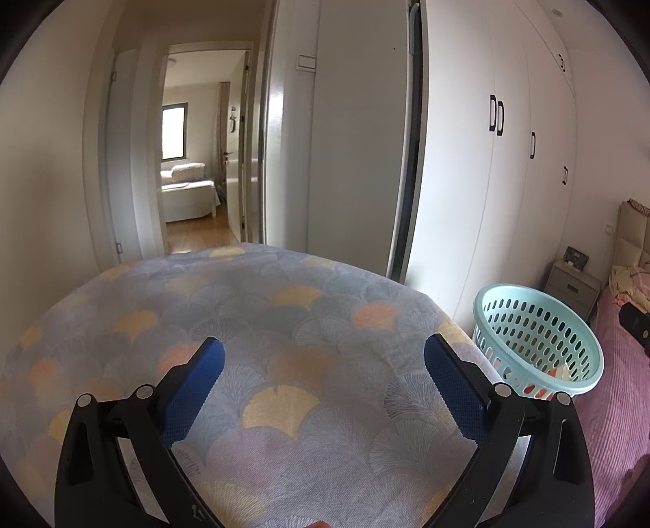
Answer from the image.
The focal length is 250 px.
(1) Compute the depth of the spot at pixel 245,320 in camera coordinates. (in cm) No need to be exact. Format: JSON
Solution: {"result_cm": 25}
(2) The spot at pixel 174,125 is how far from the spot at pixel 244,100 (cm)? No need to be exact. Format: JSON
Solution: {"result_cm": 311}
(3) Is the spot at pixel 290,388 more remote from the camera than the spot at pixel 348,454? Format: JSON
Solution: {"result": true}
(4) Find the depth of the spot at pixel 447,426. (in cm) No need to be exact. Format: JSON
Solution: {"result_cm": 14}
